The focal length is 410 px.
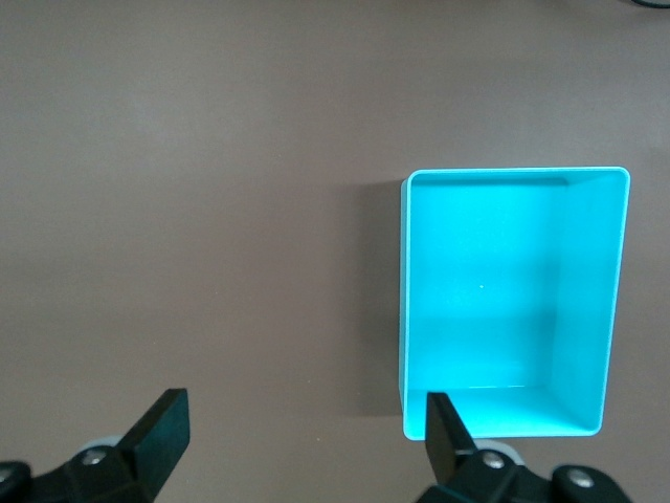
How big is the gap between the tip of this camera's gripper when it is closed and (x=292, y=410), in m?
0.45

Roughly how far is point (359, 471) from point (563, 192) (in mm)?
487

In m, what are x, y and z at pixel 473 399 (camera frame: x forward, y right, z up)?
(0.547, 0.185, -0.199)

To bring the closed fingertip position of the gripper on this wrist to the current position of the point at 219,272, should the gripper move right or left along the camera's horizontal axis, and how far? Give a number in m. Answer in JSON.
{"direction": "left", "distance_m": 0.148}

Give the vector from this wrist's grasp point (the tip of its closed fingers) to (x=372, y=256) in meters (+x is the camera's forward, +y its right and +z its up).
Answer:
(0.377, 0.057, 0.056)

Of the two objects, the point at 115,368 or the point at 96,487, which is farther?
the point at 115,368

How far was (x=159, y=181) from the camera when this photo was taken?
523 millimetres

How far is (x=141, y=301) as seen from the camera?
551 mm

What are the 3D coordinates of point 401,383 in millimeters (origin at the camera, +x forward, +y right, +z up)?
(513, 81, -165)

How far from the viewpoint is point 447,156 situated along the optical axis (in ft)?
1.70

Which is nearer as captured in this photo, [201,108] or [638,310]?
[201,108]

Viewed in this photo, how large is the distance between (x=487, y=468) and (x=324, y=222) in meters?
0.45

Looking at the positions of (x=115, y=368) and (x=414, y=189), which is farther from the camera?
(x=115, y=368)

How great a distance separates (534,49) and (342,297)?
0.40 metres

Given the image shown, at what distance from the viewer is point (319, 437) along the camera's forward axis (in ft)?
1.93

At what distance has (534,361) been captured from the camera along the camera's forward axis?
567 mm

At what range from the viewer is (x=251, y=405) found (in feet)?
1.90

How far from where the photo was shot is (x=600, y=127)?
51.4 centimetres

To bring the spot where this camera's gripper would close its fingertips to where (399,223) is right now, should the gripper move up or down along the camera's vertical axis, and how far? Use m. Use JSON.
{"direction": "up", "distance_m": 0.098}

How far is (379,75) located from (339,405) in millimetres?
447

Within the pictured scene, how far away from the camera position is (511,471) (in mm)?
101

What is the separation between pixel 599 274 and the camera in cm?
46.4

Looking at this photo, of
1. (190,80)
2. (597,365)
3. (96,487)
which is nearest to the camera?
(96,487)

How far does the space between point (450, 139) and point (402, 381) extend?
0.31 meters

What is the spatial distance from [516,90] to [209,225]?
1.406ft

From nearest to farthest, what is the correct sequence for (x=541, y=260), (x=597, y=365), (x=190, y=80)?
(x=597, y=365)
(x=190, y=80)
(x=541, y=260)

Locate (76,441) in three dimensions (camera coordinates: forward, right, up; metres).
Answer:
(0.588, -0.382, -0.276)
